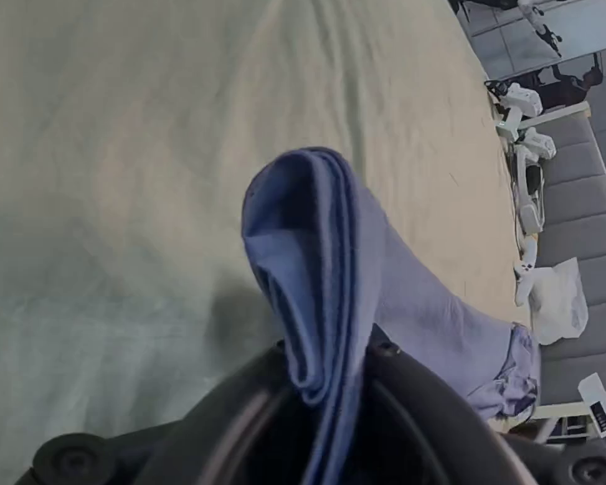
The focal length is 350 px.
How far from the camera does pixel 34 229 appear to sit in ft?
0.296

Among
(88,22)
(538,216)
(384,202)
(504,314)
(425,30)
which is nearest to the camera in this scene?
(88,22)

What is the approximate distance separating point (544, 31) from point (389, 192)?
115.18 inches

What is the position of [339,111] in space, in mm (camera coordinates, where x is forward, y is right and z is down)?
(233, 25, -91)

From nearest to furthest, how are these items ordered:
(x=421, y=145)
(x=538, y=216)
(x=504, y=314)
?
(x=421, y=145) → (x=504, y=314) → (x=538, y=216)

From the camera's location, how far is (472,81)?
2.534 ft

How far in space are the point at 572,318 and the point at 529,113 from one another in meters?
0.692

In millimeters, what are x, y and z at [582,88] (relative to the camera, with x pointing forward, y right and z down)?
(3150, 3478, -1797)

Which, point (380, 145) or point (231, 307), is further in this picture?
point (380, 145)

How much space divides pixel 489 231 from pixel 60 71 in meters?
0.627

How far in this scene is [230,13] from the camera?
6.28 inches

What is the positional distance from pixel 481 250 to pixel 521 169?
625 mm

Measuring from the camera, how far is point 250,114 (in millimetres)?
167

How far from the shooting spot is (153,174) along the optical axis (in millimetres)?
125

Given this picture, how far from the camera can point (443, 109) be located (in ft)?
1.515

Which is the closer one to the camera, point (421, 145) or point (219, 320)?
point (219, 320)

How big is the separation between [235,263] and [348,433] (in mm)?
90

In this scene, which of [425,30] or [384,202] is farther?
[425,30]

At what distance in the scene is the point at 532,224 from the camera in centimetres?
90.9

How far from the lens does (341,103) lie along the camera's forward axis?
238 mm

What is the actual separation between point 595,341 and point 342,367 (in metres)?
1.223

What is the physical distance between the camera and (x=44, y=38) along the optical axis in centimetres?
8.8

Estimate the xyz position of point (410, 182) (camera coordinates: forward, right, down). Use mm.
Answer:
(315, 100, -54)
